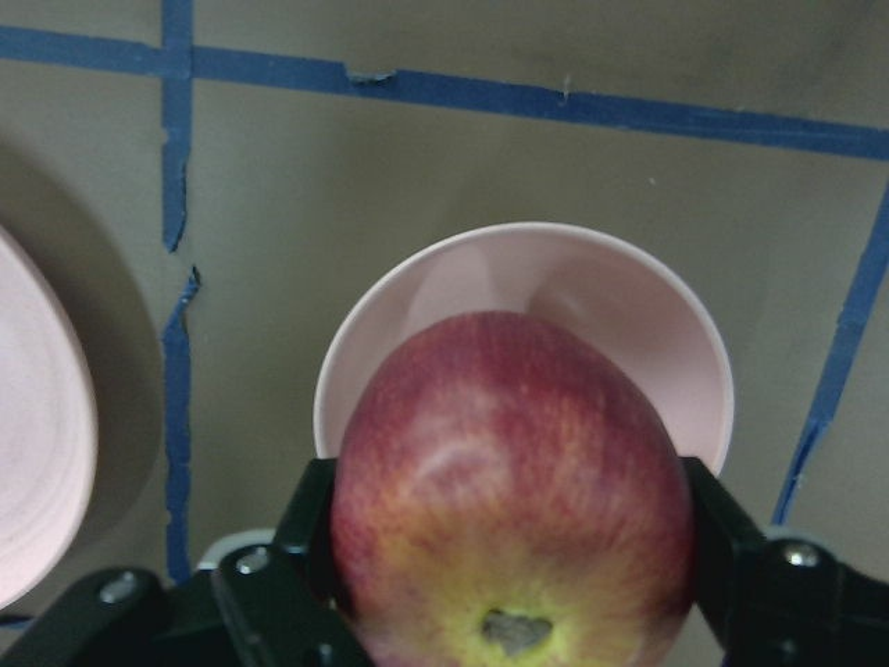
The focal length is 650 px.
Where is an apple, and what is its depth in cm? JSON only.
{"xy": [514, 528], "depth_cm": 10.3}
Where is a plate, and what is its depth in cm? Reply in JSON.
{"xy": [47, 399], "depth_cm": 23.8}
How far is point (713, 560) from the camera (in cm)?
12.2
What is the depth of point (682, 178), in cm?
21.7
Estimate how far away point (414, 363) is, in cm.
12.8
